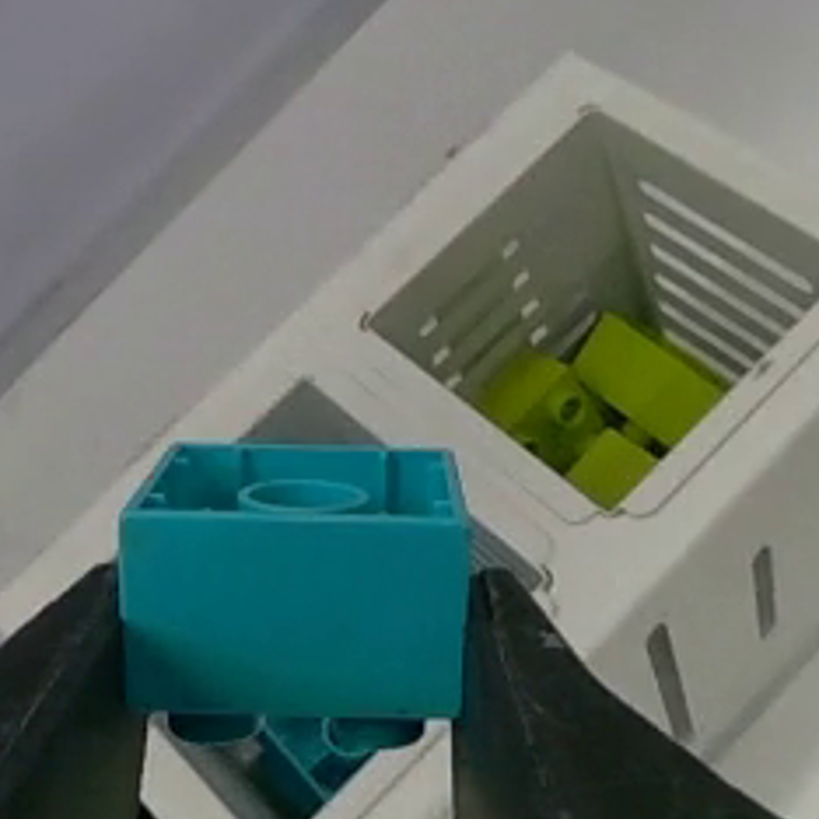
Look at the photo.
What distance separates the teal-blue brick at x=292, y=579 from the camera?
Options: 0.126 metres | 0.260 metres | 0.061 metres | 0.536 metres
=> 0.126 metres
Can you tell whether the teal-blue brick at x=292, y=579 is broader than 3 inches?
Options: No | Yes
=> No
